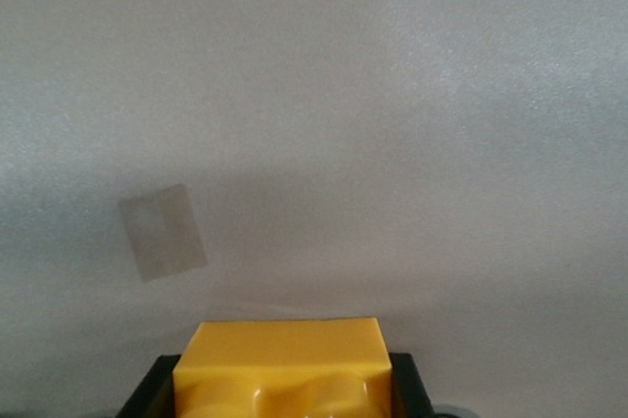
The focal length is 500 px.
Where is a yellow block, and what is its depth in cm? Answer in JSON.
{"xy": [275, 394], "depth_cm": 13.8}
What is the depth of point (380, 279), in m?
0.174
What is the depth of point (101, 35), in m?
0.164
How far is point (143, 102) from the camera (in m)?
0.166
